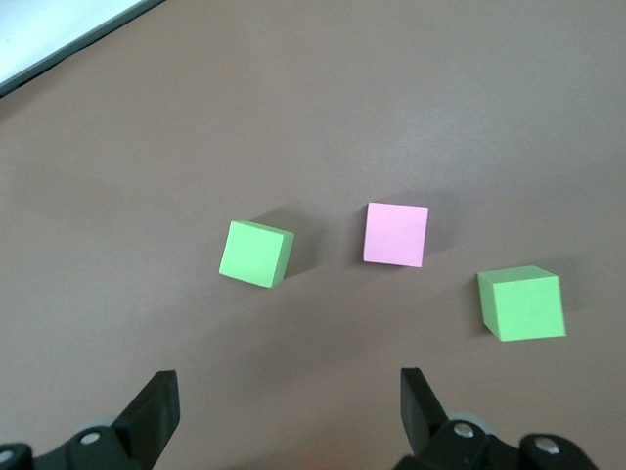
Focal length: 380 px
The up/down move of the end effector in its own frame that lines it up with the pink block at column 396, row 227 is 4.3 centimeters up.
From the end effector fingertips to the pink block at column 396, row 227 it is 24.4 centimeters.
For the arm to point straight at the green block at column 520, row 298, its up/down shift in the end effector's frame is 2.4 centimeters down.
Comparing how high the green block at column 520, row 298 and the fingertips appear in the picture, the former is higher.
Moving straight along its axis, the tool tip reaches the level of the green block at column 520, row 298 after 20.1 centimeters.
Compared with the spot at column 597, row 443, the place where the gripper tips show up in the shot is higher.
